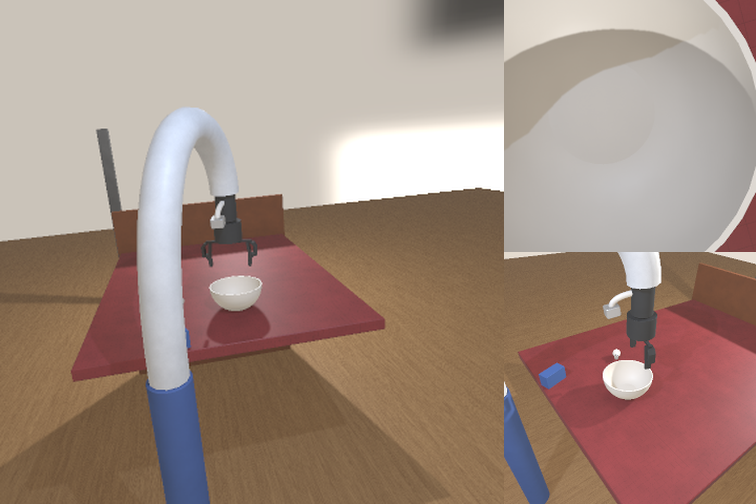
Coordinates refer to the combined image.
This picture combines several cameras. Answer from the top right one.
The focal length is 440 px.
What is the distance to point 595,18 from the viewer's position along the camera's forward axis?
217mm

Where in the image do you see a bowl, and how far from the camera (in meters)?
[586,123], 0.237 meters

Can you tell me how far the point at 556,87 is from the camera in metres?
0.235

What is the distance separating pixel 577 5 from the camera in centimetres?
20.9

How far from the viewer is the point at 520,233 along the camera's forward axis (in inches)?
8.37

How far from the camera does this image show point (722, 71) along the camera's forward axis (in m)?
0.198
